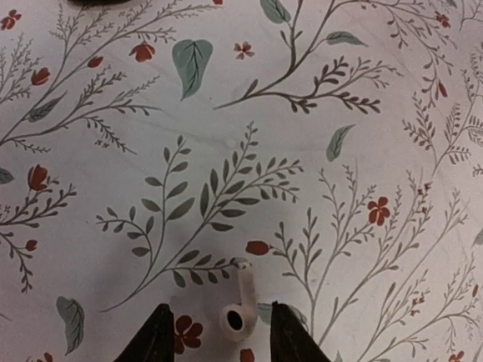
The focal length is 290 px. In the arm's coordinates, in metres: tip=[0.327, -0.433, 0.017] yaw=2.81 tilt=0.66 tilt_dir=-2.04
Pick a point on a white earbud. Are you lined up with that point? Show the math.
White earbud: pixel (238, 318)
Spot straight below the gripper: (219, 306)
Error right in the image ≈ 0.007 m
Error up in the image ≈ -0.006 m
Image right, in the arm's axes = (cos(yaw), sin(yaw)) = (cos(2.81), sin(2.81)) = (-0.946, 0.326)
Image up, in the arm's axes = (-sin(yaw), cos(yaw)) = (-0.326, -0.946)
Move = error right · image right + error up · image up = 0.007 · (-0.946, 0.326) + (-0.006) · (-0.326, -0.946) = (-0.005, 0.008) m
New position = tip + move = (0.327, -0.433) + (-0.005, 0.008) = (0.322, -0.425) m
Length of the move = √((-0.005)² + 0.008²) = 0.009 m
Lined up (within 0.02 m)? 0.009 < 0.02, so yes
